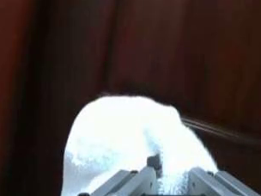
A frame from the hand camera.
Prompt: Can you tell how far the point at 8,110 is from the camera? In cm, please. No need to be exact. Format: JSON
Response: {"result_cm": 51}

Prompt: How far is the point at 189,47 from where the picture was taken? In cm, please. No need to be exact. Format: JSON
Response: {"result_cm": 60}

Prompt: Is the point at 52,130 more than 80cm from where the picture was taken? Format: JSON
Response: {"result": false}

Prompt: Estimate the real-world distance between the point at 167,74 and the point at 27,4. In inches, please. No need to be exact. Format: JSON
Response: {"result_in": 12}

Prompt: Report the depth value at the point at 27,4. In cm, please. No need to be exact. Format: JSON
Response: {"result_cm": 50}

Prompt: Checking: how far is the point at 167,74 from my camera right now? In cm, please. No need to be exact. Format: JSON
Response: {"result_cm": 61}

